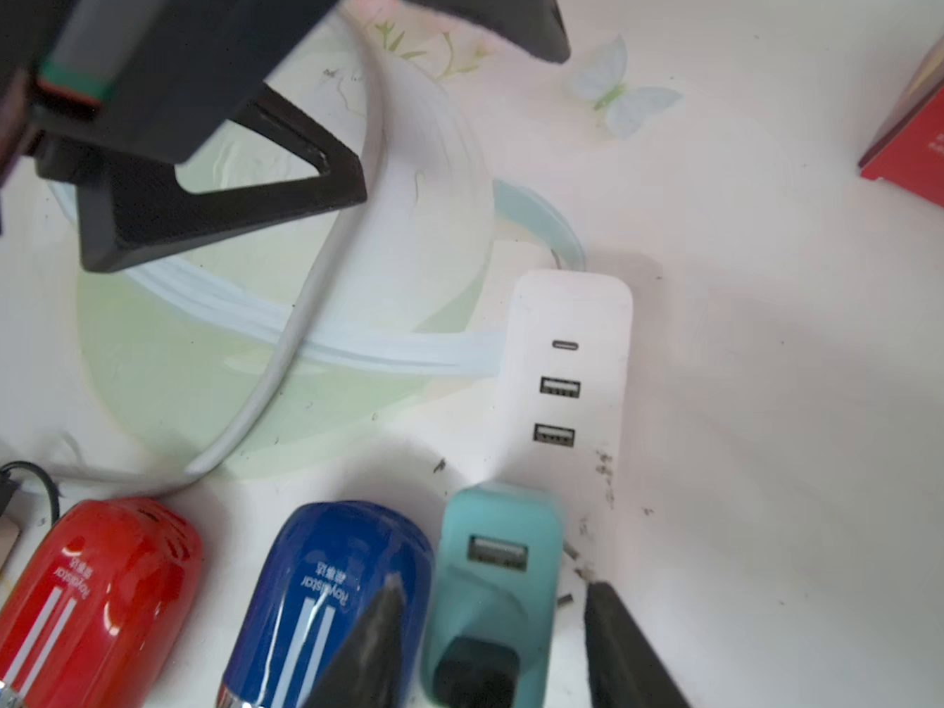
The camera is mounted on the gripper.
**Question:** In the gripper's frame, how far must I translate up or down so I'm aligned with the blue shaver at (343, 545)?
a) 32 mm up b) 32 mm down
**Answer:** b)

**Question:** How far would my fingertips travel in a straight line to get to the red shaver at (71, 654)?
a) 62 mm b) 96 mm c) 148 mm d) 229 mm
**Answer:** c)

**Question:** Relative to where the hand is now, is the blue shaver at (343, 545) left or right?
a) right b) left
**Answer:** b)

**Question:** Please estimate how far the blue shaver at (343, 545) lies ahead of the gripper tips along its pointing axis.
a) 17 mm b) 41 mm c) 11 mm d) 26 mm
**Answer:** b)

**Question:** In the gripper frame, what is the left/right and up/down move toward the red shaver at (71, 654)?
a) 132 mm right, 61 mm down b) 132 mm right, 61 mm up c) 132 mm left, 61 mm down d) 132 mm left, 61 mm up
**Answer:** c)

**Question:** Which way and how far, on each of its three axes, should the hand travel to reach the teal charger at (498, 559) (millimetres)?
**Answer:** 1 mm right, 3 mm up, 8 mm forward

